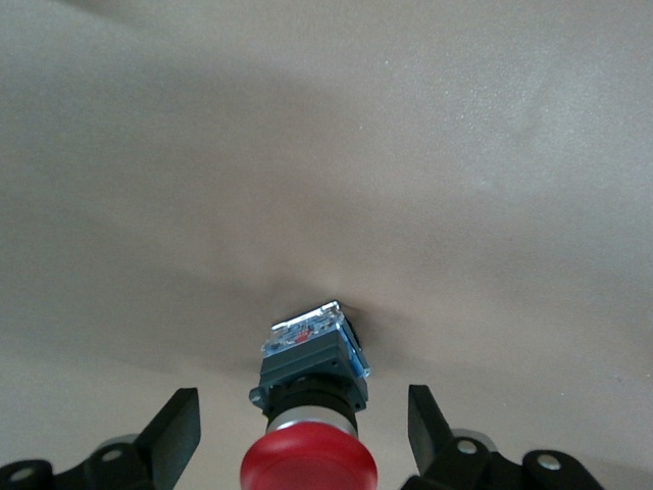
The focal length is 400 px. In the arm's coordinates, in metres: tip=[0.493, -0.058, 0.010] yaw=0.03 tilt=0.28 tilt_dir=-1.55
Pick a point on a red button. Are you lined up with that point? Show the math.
Red button: at (309, 466)
Where the gripper would land: (307, 363)
Offset right in the image ~ 0.006 m
Offset up in the image ~ 0.026 m (measured in the arm's xy plane; from this camera angle, the point appears below the landing spot)
Image right, in the arm's axes = (cos(yaw), sin(yaw)) = (cos(0.03), sin(0.03)) = (1.000, 0.030)
Image up, in the arm's axes = (-sin(yaw), cos(yaw)) = (-0.030, 1.000)
Move = offset right * image right + offset up * image up = 0.006 * (1.000, 0.030) + 0.026 * (-0.030, 1.000) = (0.005, 0.026) m
Target = tip + move = (0.493, -0.058) + (0.005, 0.026) = (0.498, -0.032) m
Distance to move = sqrt(0.005**2 + 0.026**2) = 0.026 m
Lined up (within 0.02 m)? 0.026 >= 0.02, so no
